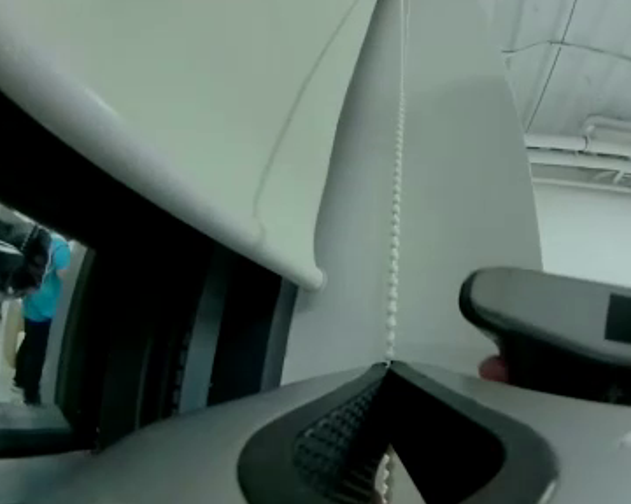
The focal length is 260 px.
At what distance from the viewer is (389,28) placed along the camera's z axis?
364mm

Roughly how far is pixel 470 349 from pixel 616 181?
2552 mm

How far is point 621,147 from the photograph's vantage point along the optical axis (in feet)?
3.123

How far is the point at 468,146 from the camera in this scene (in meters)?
0.239

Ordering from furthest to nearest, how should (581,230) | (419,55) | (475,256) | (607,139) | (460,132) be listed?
(581,230)
(607,139)
(419,55)
(460,132)
(475,256)

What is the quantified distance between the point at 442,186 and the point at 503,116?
0.131 metres

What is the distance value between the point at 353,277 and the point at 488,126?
0.755ft

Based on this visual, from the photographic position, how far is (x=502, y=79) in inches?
9.89

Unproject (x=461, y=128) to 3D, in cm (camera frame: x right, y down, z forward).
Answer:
(16.0, -14.3, 25.0)

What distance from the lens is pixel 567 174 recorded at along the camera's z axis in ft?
4.712

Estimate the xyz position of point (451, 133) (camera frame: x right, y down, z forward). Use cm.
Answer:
(14.7, -13.6, 25.3)

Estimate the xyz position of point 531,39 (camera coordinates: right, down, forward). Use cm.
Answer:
(115.6, -125.7, 90.8)

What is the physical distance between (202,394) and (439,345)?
0.636 feet

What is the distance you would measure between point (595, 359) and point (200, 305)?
0.762 feet

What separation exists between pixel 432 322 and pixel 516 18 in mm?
1764

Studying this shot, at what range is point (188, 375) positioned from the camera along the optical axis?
0.191 meters

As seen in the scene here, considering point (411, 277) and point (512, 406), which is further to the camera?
point (411, 277)

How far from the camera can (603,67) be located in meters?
0.778

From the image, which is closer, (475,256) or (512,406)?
(512,406)

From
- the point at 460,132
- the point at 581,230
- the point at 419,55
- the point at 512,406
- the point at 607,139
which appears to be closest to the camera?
the point at 512,406

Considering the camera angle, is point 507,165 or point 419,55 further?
point 419,55

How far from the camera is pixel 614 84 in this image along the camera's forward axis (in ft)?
2.682

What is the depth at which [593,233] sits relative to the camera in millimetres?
1343
